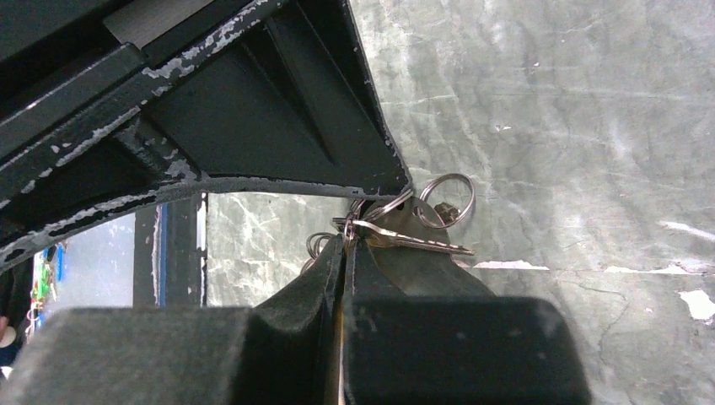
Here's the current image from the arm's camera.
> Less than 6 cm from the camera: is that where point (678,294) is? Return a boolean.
False
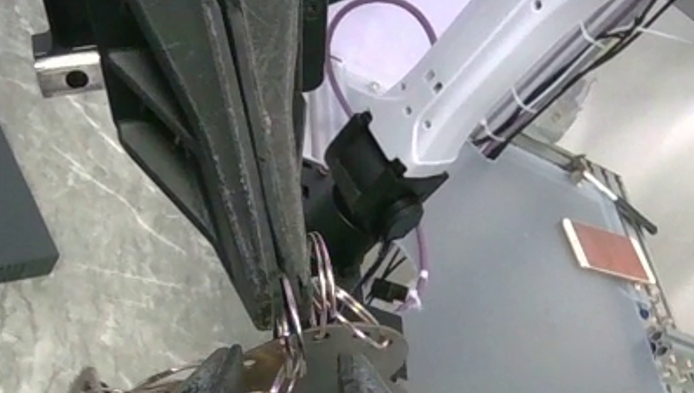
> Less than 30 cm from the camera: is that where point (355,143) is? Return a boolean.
False
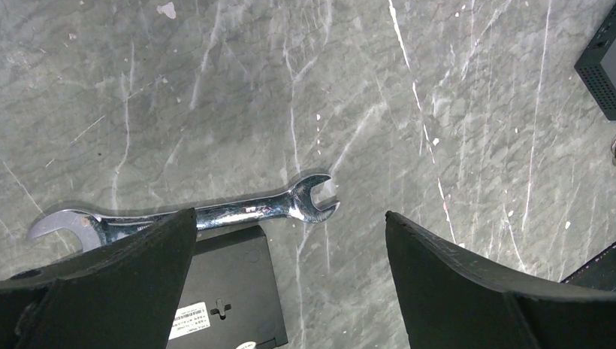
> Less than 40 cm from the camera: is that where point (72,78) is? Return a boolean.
True
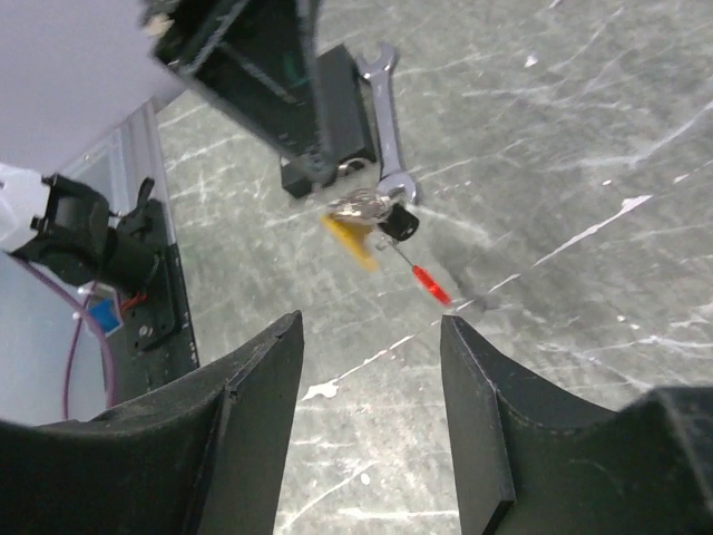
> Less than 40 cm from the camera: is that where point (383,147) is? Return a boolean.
False
